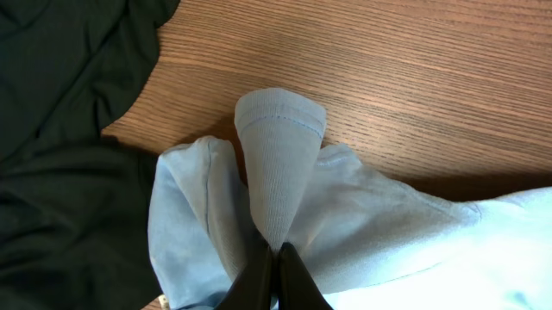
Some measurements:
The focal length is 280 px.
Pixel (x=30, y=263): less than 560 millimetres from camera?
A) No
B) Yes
B)
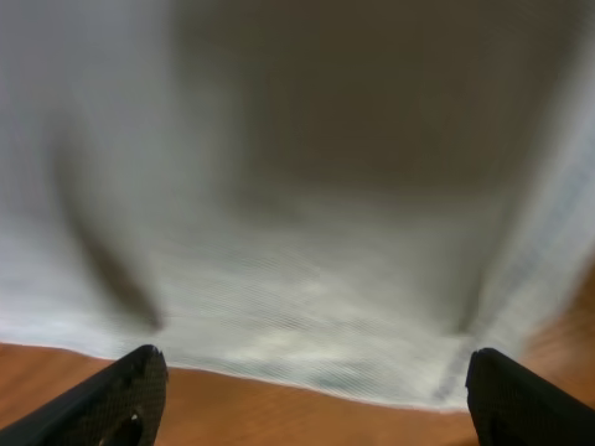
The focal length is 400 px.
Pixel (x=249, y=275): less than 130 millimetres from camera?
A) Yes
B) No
A)
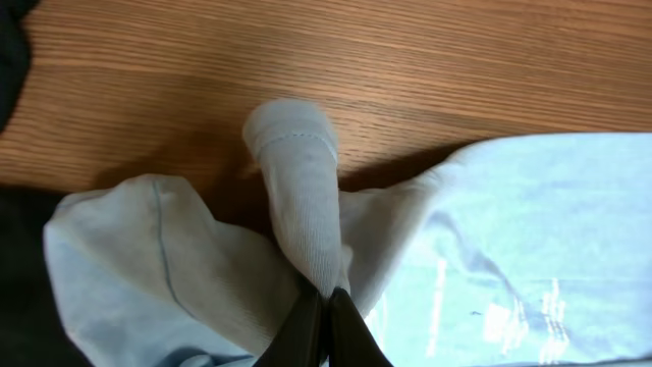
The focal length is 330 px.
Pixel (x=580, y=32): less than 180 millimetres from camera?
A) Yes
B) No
B)
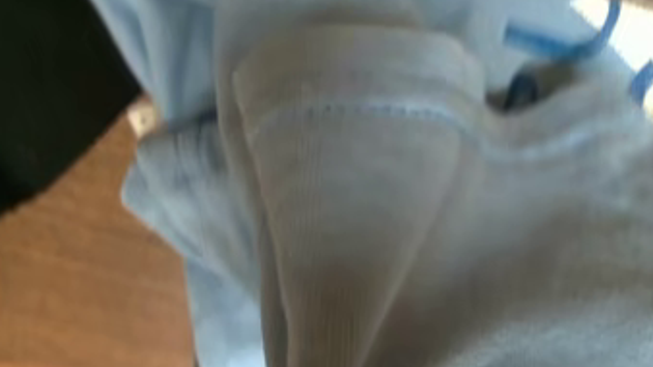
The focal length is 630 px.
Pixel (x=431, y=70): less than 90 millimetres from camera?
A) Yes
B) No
B)
